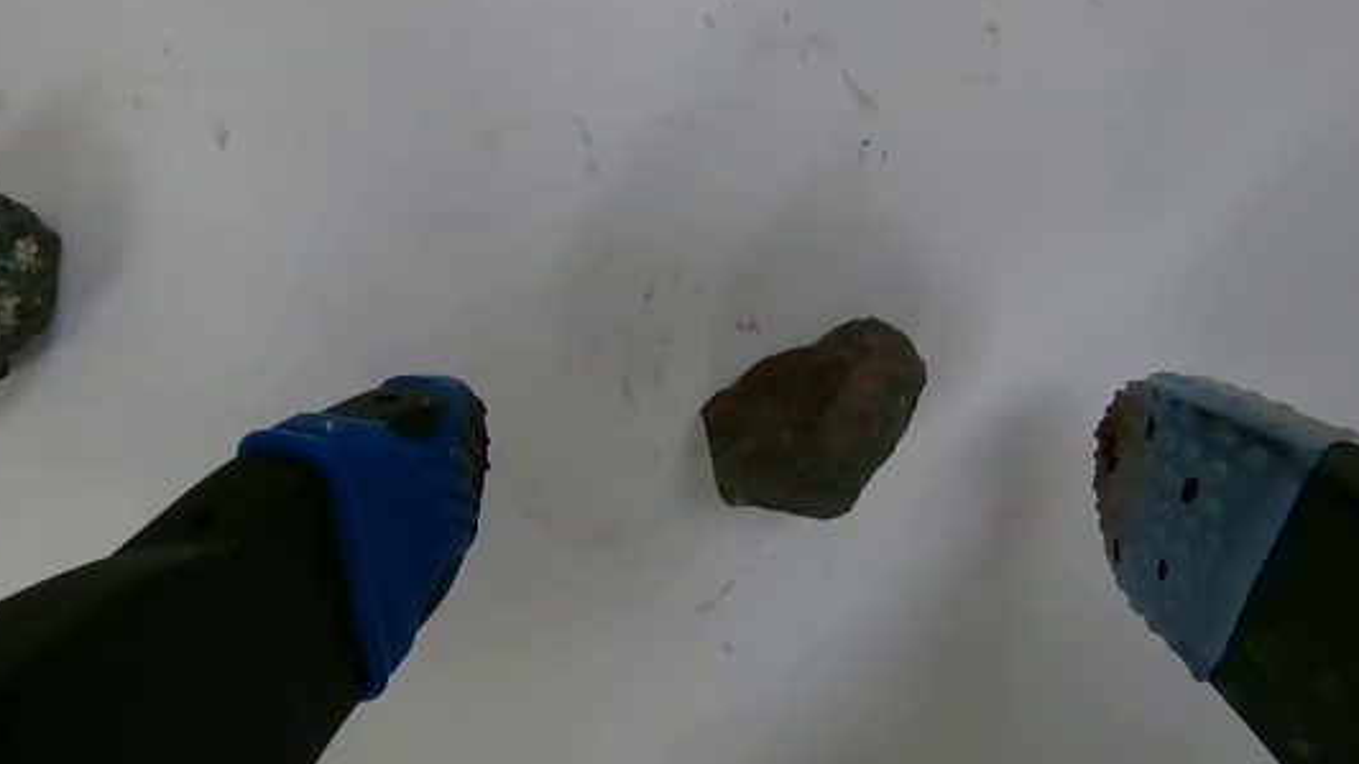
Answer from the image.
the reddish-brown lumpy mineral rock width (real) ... 1.1 inches.
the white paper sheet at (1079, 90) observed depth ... 4.7 inches.
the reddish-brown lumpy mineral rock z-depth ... 4.6 inches.
